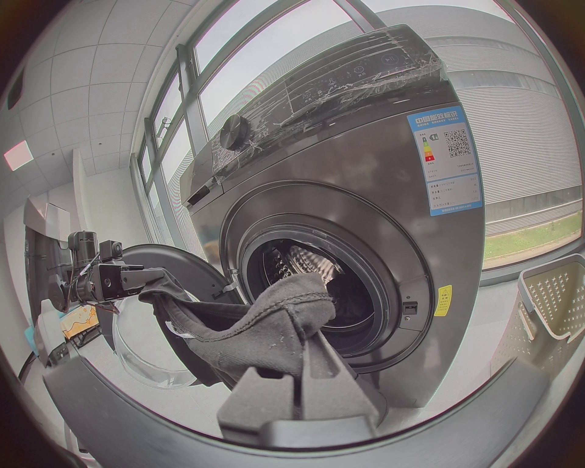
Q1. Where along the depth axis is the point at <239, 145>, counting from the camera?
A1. approx. 23 cm

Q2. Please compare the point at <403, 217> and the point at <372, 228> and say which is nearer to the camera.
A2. the point at <403, 217>

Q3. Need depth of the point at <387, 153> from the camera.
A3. approx. 14 cm

